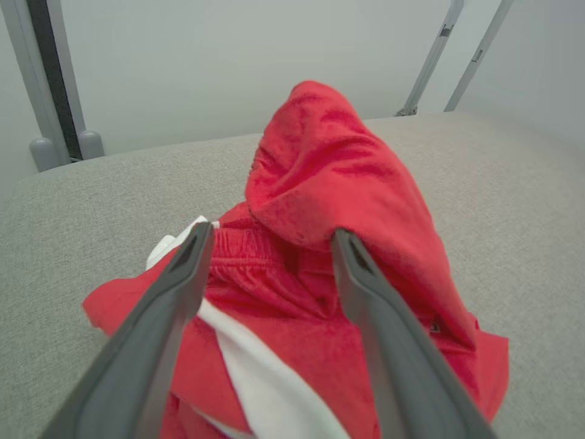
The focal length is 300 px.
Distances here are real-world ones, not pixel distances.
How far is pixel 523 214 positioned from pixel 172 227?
1.368ft

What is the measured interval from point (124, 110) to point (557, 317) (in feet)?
2.35

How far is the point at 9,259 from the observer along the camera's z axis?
21.7cm

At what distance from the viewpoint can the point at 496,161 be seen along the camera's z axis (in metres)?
0.51

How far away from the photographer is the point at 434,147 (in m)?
0.49

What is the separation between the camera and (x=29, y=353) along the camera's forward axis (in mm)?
171

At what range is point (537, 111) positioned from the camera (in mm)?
852

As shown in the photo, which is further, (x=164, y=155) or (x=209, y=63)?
(x=209, y=63)

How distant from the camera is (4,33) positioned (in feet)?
1.28

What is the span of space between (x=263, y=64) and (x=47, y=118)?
1.491ft

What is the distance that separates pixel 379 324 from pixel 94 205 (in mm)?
283

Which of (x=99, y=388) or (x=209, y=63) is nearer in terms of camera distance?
(x=99, y=388)

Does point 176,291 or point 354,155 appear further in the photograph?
point 354,155

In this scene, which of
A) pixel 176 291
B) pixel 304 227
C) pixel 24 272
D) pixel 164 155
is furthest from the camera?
pixel 164 155

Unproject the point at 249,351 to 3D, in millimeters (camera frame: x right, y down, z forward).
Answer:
(-18, 56, 125)

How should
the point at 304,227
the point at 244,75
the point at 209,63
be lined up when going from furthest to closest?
1. the point at 244,75
2. the point at 209,63
3. the point at 304,227

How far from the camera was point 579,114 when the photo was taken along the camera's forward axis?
775 mm

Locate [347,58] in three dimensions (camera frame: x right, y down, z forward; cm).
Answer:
(15.1, -44.5, 82.2)

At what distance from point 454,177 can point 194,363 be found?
0.42 m

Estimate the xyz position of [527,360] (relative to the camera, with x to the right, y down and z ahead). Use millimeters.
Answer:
(182, 109, 234)

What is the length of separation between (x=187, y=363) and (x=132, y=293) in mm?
50

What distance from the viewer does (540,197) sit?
0.43m

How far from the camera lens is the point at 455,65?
3.296 feet
